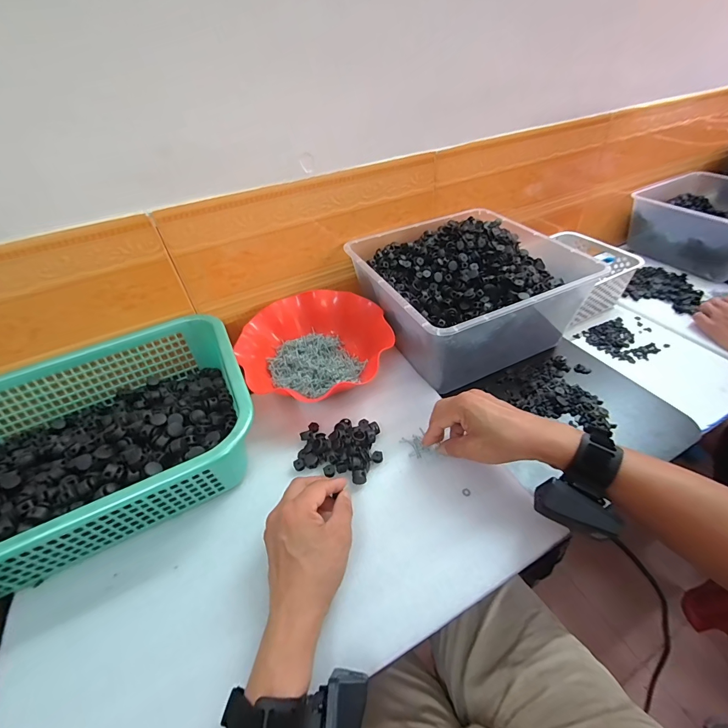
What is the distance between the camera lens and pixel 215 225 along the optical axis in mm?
527

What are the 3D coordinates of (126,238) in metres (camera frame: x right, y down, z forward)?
(-0.312, -0.167, 0.488)

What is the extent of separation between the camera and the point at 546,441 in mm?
353

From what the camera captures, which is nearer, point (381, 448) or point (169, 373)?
point (381, 448)

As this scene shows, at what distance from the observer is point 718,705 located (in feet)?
2.67

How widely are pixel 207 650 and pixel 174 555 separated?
3.85 inches

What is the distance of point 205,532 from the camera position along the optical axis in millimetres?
413

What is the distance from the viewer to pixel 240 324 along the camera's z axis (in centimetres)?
63.8

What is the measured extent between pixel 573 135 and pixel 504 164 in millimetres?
180

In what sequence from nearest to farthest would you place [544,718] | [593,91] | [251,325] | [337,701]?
1. [337,701]
2. [544,718]
3. [251,325]
4. [593,91]

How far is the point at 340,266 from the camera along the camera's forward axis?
0.65 meters

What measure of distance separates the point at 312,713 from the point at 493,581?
183mm

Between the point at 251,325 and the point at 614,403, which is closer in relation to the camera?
the point at 614,403

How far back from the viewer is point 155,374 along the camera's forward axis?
1.903ft

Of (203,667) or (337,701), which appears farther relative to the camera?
(203,667)

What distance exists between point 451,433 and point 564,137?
67.3 cm

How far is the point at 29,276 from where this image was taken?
46.5cm

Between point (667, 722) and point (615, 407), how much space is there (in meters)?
0.88

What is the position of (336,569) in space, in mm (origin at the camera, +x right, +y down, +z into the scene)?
(-23, 182, 330)

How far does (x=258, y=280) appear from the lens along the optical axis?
60.8 cm

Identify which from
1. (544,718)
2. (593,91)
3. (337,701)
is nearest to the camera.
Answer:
(337,701)

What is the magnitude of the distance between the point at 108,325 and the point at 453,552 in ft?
1.83

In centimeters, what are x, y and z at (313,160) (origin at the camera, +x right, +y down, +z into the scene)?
(-7.4, -30.1, 53.3)
